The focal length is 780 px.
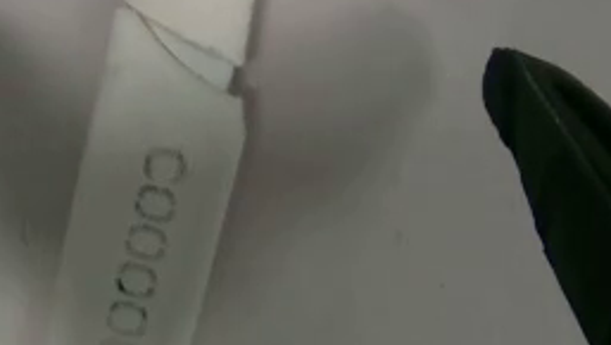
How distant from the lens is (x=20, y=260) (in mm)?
161

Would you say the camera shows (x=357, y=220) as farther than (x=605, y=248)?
Yes

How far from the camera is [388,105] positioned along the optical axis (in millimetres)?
173

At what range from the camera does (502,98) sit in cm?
13.5

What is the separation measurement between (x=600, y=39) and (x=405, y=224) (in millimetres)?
57

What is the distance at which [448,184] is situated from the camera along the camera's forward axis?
0.177 metres

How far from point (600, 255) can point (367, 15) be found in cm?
8.1

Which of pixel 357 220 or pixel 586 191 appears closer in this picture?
pixel 586 191

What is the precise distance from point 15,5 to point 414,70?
3.41 inches

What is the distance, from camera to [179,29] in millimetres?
156

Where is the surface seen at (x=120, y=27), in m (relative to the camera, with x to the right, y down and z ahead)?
(-0.038, -0.030, 0.156)

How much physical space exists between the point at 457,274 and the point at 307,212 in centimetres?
3.4

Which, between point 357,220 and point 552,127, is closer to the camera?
point 552,127

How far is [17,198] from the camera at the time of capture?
160mm

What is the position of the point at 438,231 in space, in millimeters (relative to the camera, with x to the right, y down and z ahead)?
(27, 12, 177)

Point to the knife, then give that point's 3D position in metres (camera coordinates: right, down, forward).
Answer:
(179, 220), at (-0.027, 0.010, 0.166)

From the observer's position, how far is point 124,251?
6.45 inches

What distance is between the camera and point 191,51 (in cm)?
16.0
